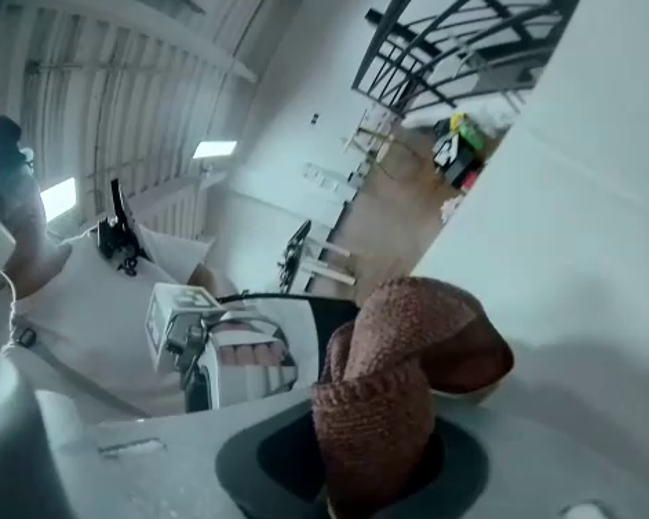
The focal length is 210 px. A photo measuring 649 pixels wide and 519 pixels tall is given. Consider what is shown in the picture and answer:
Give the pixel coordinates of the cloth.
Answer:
(390, 368)

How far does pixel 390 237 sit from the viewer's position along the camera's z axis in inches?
83.20

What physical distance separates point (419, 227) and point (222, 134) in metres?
3.896

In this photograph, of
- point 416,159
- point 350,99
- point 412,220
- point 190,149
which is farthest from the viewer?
point 350,99

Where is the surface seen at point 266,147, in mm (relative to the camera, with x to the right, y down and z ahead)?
(-1138, -2129, 3811)

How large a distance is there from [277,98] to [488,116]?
3.666m

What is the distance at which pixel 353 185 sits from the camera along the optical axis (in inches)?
150.42

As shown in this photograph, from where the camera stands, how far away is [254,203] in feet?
13.522

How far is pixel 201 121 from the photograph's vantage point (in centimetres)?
280.6

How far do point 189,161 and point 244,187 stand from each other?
1249 millimetres

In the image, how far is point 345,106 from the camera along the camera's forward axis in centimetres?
342.1

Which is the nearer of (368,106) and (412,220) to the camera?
(412,220)

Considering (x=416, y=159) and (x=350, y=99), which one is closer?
(x=416, y=159)

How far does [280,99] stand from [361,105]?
4.849 ft

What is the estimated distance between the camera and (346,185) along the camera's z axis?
154.98 inches

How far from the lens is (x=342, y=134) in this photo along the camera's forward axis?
3.639 m

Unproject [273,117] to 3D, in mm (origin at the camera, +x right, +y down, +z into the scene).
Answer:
(-1006, -2641, 3577)

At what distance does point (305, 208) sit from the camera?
4165 mm
